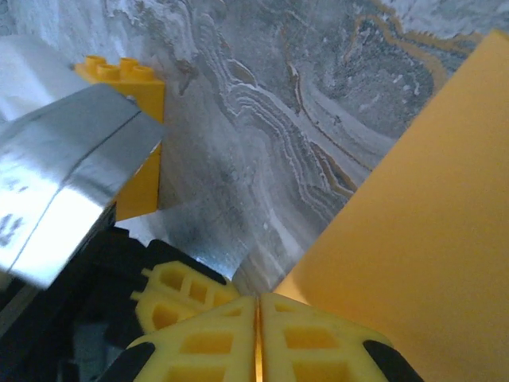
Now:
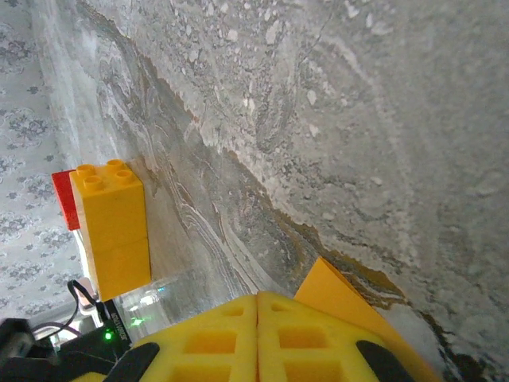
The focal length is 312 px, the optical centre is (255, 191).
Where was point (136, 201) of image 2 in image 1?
[155, 104]
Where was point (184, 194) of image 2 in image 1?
[238, 71]
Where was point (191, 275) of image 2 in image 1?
[229, 178]
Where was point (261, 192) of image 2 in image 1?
[384, 17]
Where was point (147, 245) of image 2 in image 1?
[159, 163]
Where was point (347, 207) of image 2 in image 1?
out of view
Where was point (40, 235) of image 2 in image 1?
out of view
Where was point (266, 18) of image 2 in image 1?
out of view
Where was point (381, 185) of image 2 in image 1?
out of view
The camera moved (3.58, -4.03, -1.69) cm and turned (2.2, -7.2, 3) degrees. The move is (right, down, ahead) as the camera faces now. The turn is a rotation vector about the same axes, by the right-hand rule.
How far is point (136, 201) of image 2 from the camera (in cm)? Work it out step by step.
In image 1: (155, 104)
Lens distortion: small
Without the rotation = (155, 104) rotated by (-2.2, 7.2, -3) degrees = (194, 123)
Shift in y = 123 - 201 = -78 px
Pixels from centre = 123 - 191 = -68 px
Depth = (focal length * move down - pixels from centre * move ahead) / shift = (312 * (-4.03) - (-68) * (-1.69)) / (-78) = (-1257.36 - 114.92) / (-78) = -1372.28 / (-78) = 17.6 cm
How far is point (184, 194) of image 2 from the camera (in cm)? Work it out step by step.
In image 1: (238, 71)
Lens distortion: small
Without the rotation = (238, 71) rotated by (-2.2, 7.2, -3) degrees = (271, 85)
Shift in y = 85 - 194 = -109 px
Pixels from centre = 85 - 191 = -106 px
Depth = (focal length * move down - pixels from centre * move ahead) / shift = (312 * (-4.03) - (-106) * (-1.69)) / (-109) = (-1257.36 - 179.14) / (-109) = -1436.5 / (-109) = 13.2 cm
